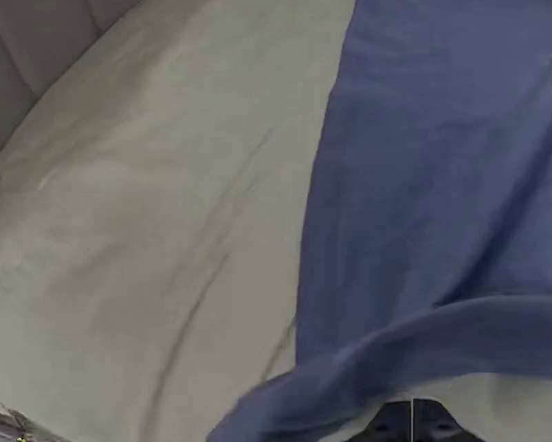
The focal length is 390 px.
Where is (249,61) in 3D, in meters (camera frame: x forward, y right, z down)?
(0.362, -0.032, -0.151)

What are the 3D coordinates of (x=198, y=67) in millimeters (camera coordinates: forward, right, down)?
(384, -86, -153)

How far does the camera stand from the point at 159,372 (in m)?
0.197

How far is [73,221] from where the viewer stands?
29.4cm

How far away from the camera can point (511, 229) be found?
0.598ft

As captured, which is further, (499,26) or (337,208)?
(499,26)

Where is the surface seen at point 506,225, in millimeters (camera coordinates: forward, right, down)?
(183, 122, 2)

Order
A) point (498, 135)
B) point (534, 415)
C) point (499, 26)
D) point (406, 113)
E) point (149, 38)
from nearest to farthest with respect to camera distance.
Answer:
point (534, 415), point (498, 135), point (406, 113), point (499, 26), point (149, 38)

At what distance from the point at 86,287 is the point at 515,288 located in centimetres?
26.0

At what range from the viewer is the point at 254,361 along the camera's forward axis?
0.186 metres

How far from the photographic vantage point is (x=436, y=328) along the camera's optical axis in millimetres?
150

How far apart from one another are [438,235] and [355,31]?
248mm

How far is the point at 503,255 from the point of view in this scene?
0.176 m

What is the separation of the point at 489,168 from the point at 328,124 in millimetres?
117

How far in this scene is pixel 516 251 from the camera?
0.176m

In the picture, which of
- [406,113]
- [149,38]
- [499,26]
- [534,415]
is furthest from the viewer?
[149,38]

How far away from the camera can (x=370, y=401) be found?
153 millimetres

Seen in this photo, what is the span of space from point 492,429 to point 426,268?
8.5 cm

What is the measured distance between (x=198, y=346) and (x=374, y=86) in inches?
8.73

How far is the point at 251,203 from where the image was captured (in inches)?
9.75

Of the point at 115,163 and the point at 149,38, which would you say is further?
the point at 149,38

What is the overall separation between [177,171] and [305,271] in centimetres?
13.6

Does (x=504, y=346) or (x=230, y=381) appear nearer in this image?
(x=504, y=346)
